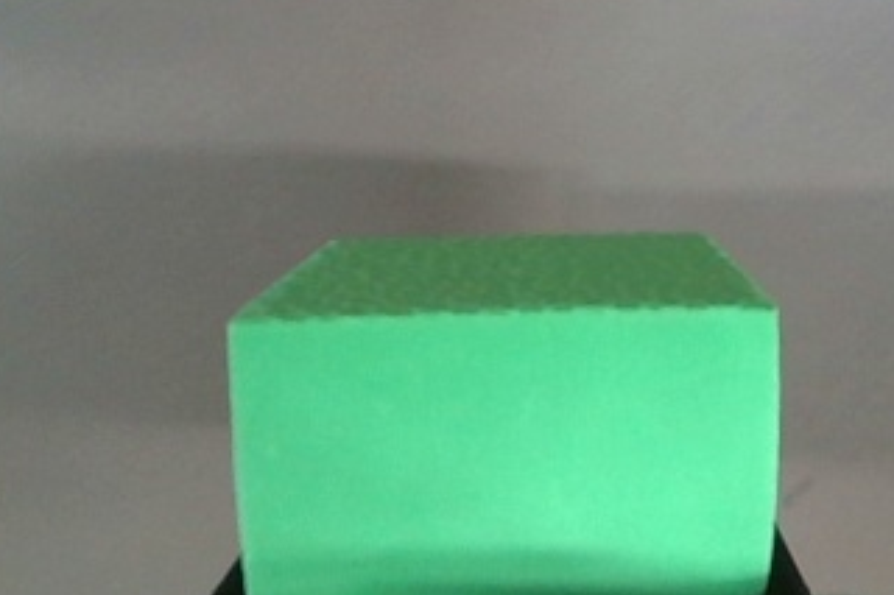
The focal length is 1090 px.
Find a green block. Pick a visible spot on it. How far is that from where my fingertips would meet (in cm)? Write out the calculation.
Where the fingertips would meet: at (521, 534), depth ≈ 16.4 cm
Green block: at (509, 442), depth ≈ 11.9 cm
Forward = object depth − fingertip depth = 11.9 − 16.4 = -4.5 cm
Right of the fingertips ≈ 0.2 cm
Down from the fingertips ≈ -2.6 cm
Straight-line distance = √(forward² + right² + down²) = √((-4.5)² + 0.2² + (-2.6)²) = 5.2 cm
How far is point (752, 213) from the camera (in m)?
0.25
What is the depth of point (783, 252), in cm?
25.0
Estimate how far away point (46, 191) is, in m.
0.24
